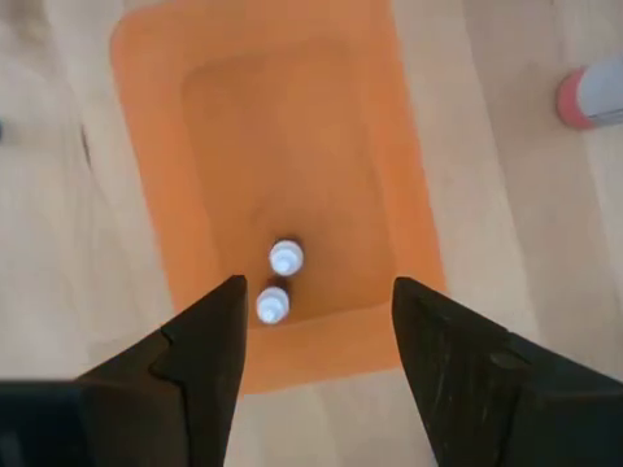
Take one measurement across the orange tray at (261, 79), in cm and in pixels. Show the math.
True size ≈ 16.7 cm
Edges: (150, 210), (420, 156)
Apparent size = √((420 − 150)² + (210 − 156)²) = 275 px
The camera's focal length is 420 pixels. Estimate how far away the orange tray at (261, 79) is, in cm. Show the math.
Depth = focal length × true size / apparent size = 420 × 16.7 / 275 = 25.5 cm
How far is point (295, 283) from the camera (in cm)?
26.1
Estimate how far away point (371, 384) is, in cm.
26.5
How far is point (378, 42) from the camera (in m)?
0.241
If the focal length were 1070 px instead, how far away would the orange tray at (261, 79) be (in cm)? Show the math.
Depth = focal length × true size / apparent size = 1070 × 16.7 / 275 = 65.0 cm
